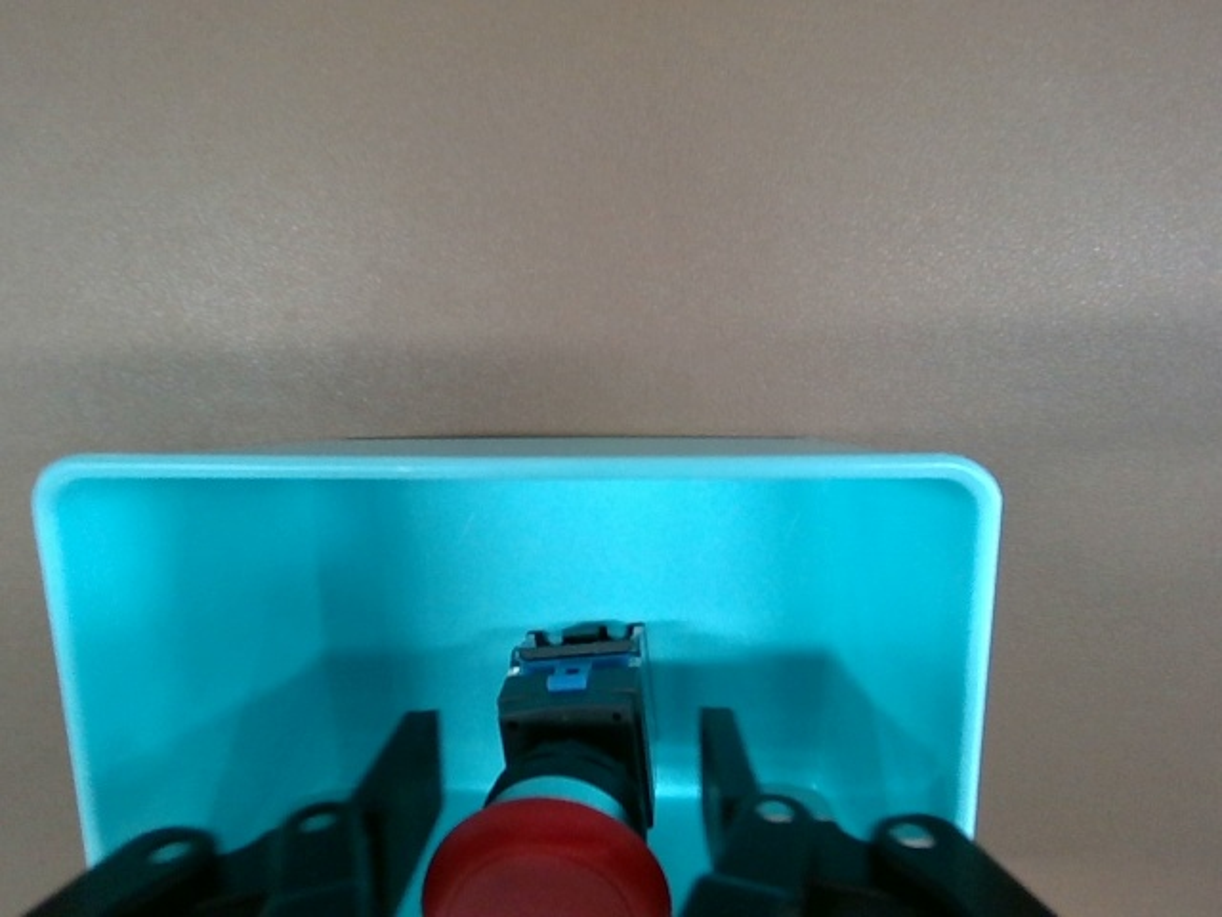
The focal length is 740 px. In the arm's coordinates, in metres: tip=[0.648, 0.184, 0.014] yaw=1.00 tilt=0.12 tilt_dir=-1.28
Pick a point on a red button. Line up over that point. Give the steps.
Red button: pixel (566, 841)
Spot straight below the gripper: (583, 697)
Error right in the picture ≈ 0.008 m (as if seen from straight overhead; perspective puts the point's pixel left of the landing spot)
Error up in the picture ≈ 0.018 m (as if seen from straight overhead; perspective puts the point's pixel below the landing spot)
Picture right, in the arm's axes = (cos(yaw), sin(yaw)) = (cos(1.00), sin(1.00)) = (0.540, 0.841)
Picture up, in the arm's axes = (-sin(yaw), cos(yaw)) = (-0.841, 0.540)
Move = error right · picture right + error up · picture up = 0.008 · (0.540, 0.841) + 0.018 · (-0.841, 0.540) = (-0.011, 0.016) m
Target = tip + move = (0.648, 0.184) + (-0.011, 0.016) = (0.637, 0.200) m
Length of the move = √((-0.011)² + 0.016²) = 0.019 m
Lined up before moving (within 0.02 m)? 0.019 < 0.02, so yes
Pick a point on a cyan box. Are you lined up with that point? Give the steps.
Cyan box: pixel (516, 467)
Spot straight below the gripper: (583, 697)
Error right in the picture ≈ 0.001 m
Error up in the picture ≈ 0.071 m
Picture right, in the arm's axes = (cos(yaw), sin(yaw)) = (cos(1.00), sin(1.00)) = (0.540, 0.841)
Picture up, in the arm's axes = (-sin(yaw), cos(yaw)) = (-0.841, 0.540)
Move = error right · picture right + error up · picture up = 0.001 · (0.540, 0.841) + 0.071 · (-0.841, 0.540) = (-0.059, 0.039) m
Target = tip + move = (0.648, 0.184) + (-0.059, 0.039) = (0.589, 0.223) m
Length of the move = √((-0.059)² + 0.039²) = 0.071 m
Lined up (within 0.02 m)? 0.071 ≥ 0.02, so no
